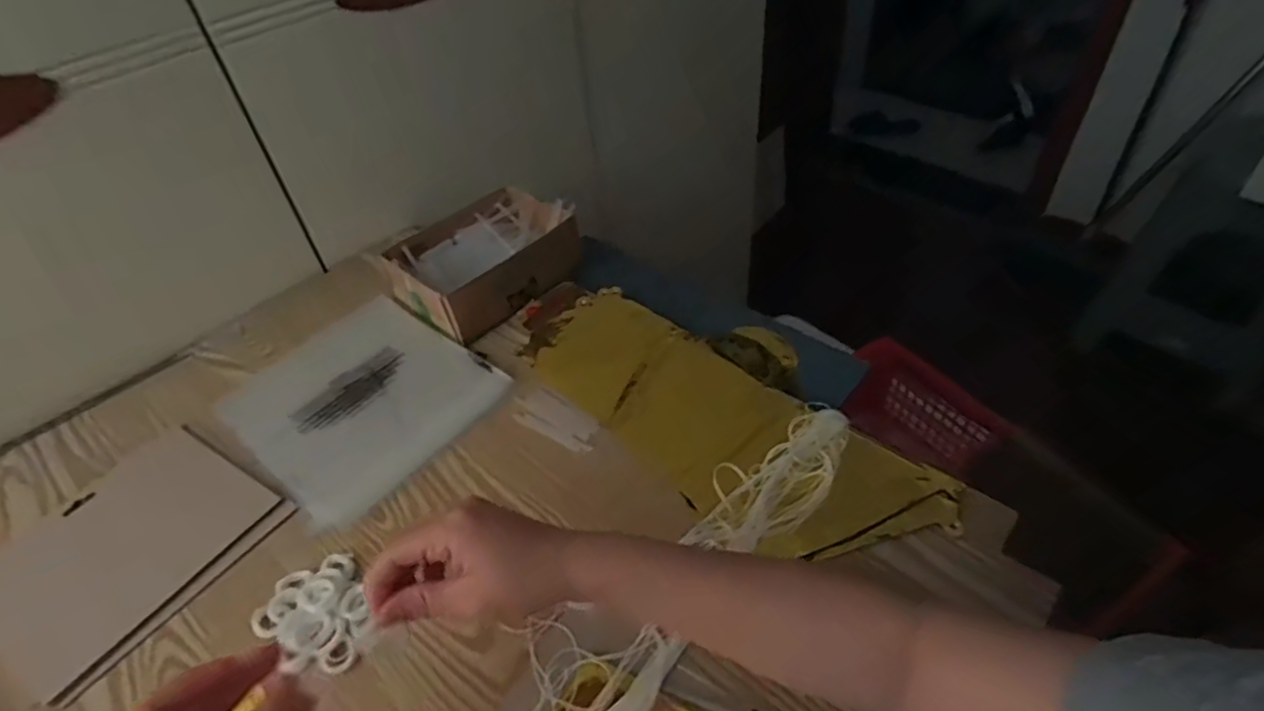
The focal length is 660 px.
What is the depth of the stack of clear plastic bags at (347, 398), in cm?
64.3
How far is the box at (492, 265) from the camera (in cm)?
72.7
